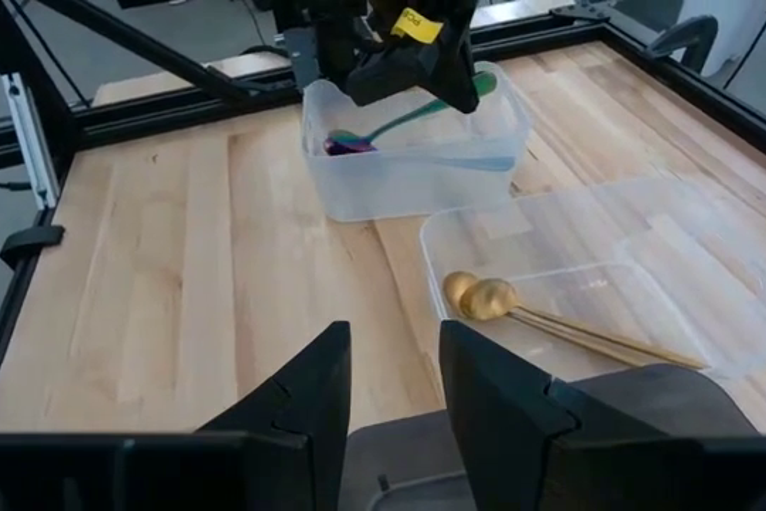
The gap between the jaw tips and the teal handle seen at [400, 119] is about 16.5 inches.
